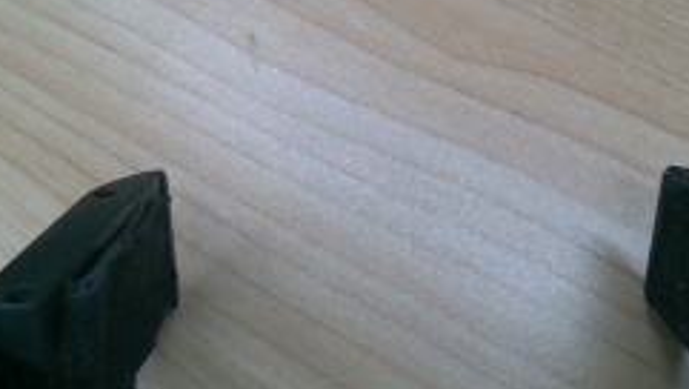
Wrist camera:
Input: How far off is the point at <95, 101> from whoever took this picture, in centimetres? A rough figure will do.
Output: The point at <95, 101> sits 12 cm from the camera.
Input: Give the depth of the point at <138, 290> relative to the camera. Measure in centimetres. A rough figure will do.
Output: Looking through the camera, the point at <138, 290> is about 7 cm away.
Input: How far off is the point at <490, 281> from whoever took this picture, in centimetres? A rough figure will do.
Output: From where the picture was taken, the point at <490, 281> is about 10 cm away.
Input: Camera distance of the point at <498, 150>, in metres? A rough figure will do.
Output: Looking through the camera, the point at <498, 150> is about 0.12 m away.
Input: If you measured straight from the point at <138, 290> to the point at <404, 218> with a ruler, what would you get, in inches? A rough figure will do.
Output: The distance of the point at <138, 290> from the point at <404, 218> is about 2 in.
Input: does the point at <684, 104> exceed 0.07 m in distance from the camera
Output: Yes
